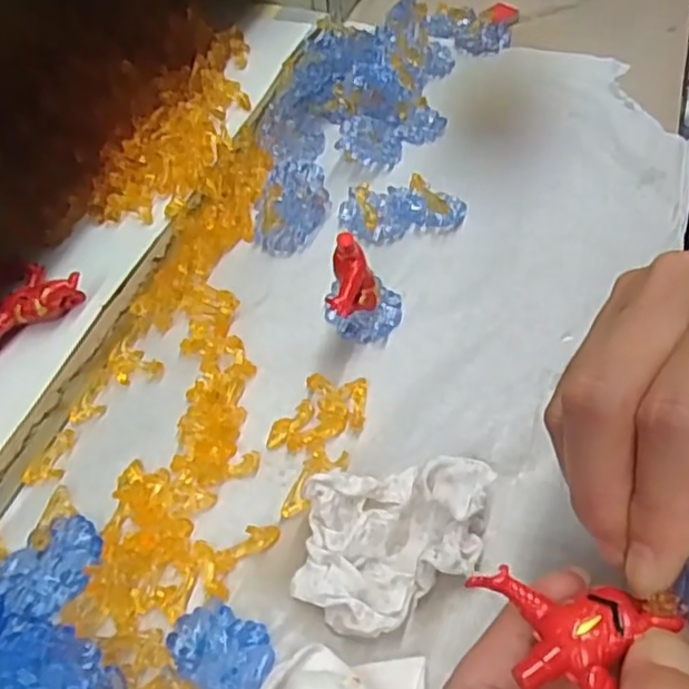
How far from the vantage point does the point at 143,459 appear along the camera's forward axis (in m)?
0.270

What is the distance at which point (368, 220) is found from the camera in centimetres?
34.0

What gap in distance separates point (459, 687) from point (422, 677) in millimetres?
51

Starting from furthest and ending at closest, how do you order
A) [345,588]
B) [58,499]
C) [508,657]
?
[58,499] → [345,588] → [508,657]

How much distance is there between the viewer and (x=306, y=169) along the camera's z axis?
351mm

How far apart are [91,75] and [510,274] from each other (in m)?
0.225

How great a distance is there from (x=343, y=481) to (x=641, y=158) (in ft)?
0.807

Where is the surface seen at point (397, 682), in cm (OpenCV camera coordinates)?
(1.6, 10.1, 21.2)

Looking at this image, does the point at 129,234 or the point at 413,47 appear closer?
the point at 129,234

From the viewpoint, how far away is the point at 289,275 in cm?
33.0

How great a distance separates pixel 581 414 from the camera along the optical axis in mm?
161

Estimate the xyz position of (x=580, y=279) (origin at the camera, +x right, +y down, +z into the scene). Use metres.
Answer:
(0.104, -0.028, 0.314)

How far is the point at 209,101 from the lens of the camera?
371mm

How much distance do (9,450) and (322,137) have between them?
0.737 feet

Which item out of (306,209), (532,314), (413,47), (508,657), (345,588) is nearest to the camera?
(508,657)

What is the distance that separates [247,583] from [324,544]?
0.030 meters

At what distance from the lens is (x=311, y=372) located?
29.1cm

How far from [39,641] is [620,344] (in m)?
0.180

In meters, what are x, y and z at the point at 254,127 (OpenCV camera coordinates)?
(-0.048, -0.115, 0.382)

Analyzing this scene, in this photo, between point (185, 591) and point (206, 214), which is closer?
point (185, 591)

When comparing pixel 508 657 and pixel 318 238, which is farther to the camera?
pixel 318 238

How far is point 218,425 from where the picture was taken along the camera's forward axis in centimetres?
27.1

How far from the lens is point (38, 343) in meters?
0.287
